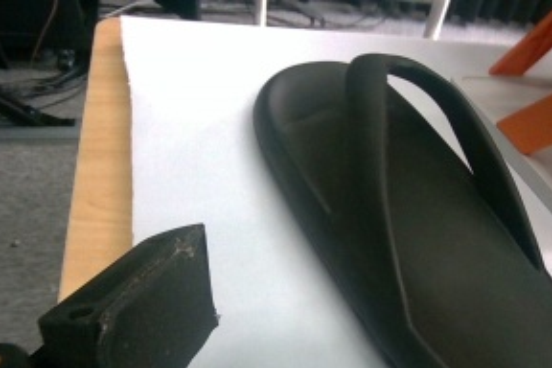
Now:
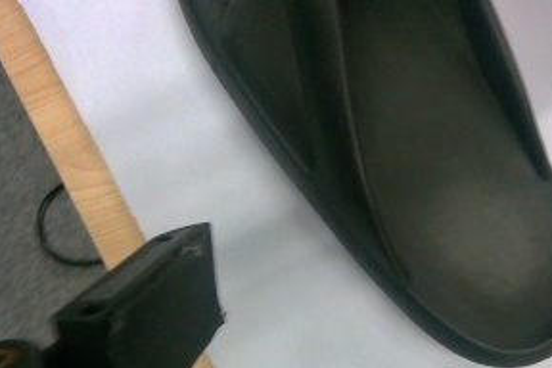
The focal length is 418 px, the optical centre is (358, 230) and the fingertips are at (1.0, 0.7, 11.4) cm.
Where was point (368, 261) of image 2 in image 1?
[380, 313]
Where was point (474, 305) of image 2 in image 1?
out of view
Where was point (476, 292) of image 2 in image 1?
[491, 359]
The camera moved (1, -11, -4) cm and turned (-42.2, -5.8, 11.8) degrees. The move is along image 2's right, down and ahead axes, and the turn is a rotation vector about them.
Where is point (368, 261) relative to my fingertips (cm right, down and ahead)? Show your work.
Same point in image 1: (380, 313)
Lens distortion: small
Corrected for the turn = (380, 313) rotated by (42.2, 5.8, -11.8) degrees = (414, -33)
Shift in y = -33 − 261 = -294 px
Pixels from centre = -33 − 230 = -263 px
Depth = (focal length × move down − pixels from centre × move ahead) / shift = (418 × (-11) − (-263) × (-4)) / (-294) = (-4598 − 1052) / (-294) = -5650 / (-294) = 19.2 cm
Right of the camera = (x − centre x) × depth / focal length = (368 − 358) × 19.2 / 418 = 0.5 cm
Down from the camera = (y − centre y) × depth / focal length = (261 − 230) × 19.2 / 418 = 1.4 cm
Offset = (right, down, depth) − fingertips = (0.5, 1.4, 19.2) − (1.0, 0.7, 11.4) = (-0.5, 0.7, 7.8) cm
Between the fingers? no
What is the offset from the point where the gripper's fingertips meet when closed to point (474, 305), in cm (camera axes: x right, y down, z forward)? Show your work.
Same point in image 1: out of view, so can't triangulate
Depth ≈ 18.6 cm
Right of the camera = (x − centre x) × depth / focal length = (474 − 358) × 18.6 / 418 = 5.2 cm
Down from the camera = (y − centre y) × depth / focal length = (305 − 230) × 18.6 / 418 = 3.3 cm
Offset = (right, down, depth) − fingertips = (5.2, 3.3, 18.6) − (1.0, 0.7, 11.4) = (4.2, 2.6, 7.2) cm
Between the fingers? no
